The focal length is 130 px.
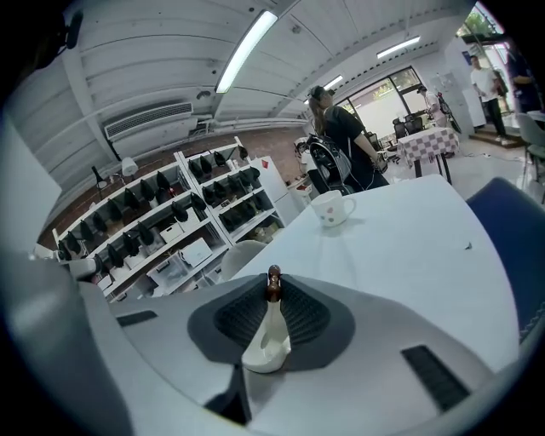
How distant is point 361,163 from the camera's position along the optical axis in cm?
90.3

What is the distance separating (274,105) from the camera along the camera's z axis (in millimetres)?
3260

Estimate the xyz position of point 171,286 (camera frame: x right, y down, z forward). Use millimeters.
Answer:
(-1227, 875, 1178)

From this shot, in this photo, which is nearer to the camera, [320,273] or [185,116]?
[320,273]

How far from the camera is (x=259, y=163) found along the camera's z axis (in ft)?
7.769

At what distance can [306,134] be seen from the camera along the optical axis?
17.204 ft

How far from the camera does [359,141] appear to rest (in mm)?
825

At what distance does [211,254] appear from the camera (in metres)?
1.587

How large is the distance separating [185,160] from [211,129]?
1305 millimetres

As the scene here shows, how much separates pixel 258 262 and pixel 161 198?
1791mm

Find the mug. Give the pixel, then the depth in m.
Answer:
(332, 207), 0.367 m

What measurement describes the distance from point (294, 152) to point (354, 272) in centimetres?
483.1

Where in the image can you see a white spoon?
(272,330)

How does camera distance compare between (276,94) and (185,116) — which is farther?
(276,94)

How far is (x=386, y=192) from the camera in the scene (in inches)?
14.77

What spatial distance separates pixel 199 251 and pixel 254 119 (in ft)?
10.685

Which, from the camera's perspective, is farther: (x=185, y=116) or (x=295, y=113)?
(x=295, y=113)

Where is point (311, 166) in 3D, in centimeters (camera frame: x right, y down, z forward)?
(95.8, -121.5, 311.0)

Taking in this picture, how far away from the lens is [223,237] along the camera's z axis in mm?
1706
